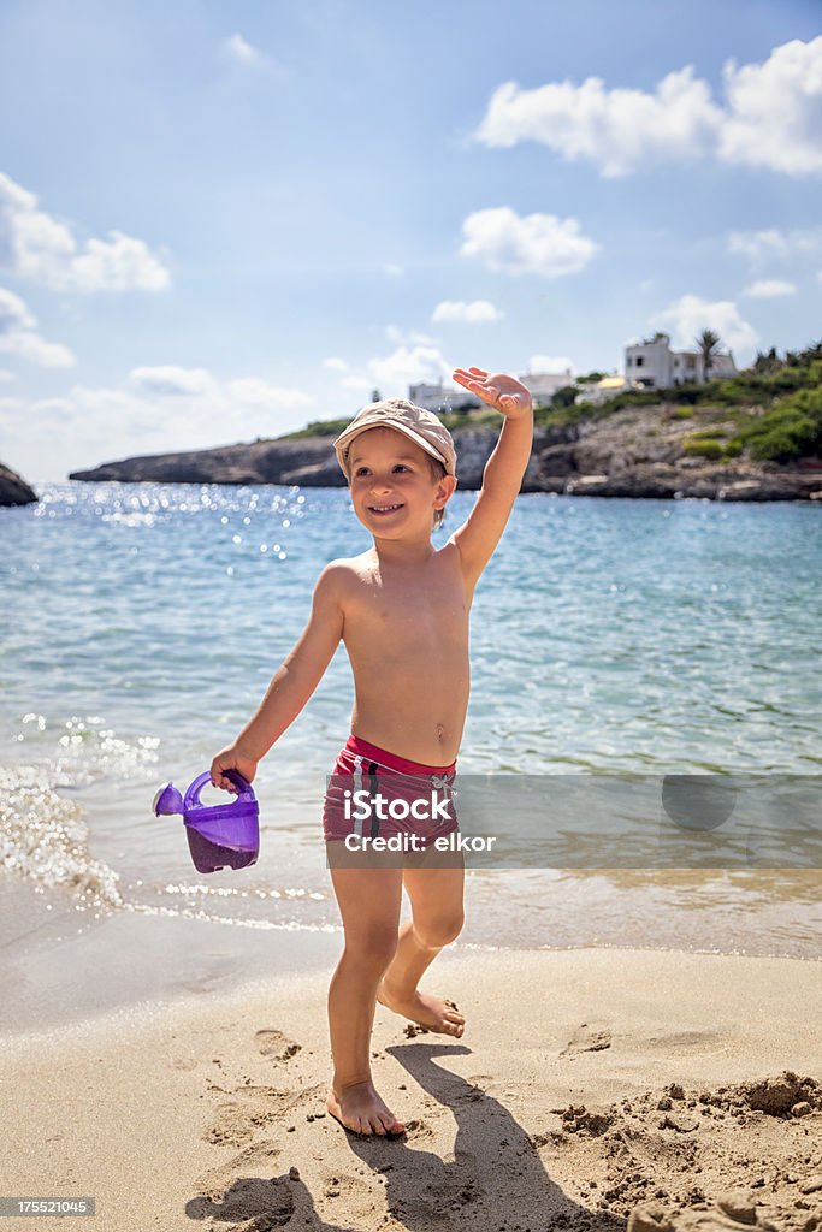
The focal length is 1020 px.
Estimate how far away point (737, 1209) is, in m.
1.484
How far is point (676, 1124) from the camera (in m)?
2.008
